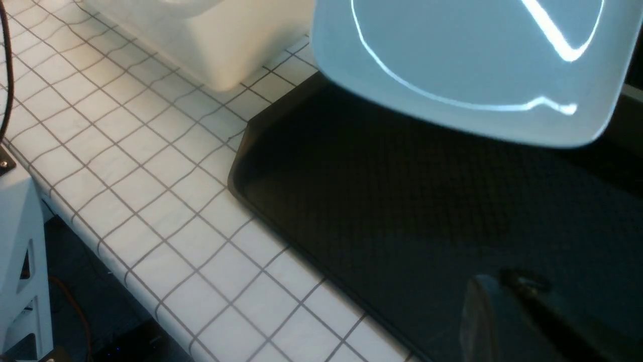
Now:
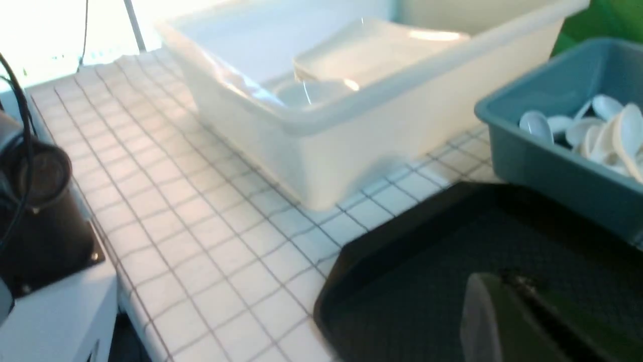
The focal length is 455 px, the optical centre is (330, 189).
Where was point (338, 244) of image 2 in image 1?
[245, 120]
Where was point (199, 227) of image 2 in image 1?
[104, 121]
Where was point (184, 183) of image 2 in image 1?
[80, 78]
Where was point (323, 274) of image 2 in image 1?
[234, 150]
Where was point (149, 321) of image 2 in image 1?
[74, 213]
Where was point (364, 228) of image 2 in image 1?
[269, 102]
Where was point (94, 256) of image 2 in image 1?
[4, 164]
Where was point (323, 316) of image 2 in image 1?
[237, 186]
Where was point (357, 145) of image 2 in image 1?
[248, 19]
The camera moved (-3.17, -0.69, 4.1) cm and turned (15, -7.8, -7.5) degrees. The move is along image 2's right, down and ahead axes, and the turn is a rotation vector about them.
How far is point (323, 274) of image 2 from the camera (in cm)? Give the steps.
Same point in image 1: (234, 150)
Lens distortion: small
With the camera's turn undone = (234, 150) rotated by (-15, 7.8, 7.5) degrees = (295, 261)
Disparity in x = 295 - 323 = -28 px
Pixels from centre = 295 - 330 = -35 px
Depth = (focal length * move right - pixels from centre * move ahead) / disparity = (455 * (-3.17) - (-35) * 4.1) / (-28) = (-1442.35 - (-143.5)) / (-28) = -1298.85 / (-28) = 46.4 cm
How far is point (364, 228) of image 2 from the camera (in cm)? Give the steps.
Same point in image 1: (269, 102)
Lens distortion: small
With the camera's turn undone = (269, 102) rotated by (-15, 7.8, 7.5) degrees = (336, 219)
Disparity in x = 336 - 364 = -28 px
Pixels from centre = 336 - 330 = 6 px
Depth = (focal length * move right - pixels from centre * move ahead) / disparity = (455 * (-3.17) - 6 * 4.1) / (-28) = (-1442.35 - 24.6) / (-28) = -1466.95 / (-28) = 52.4 cm
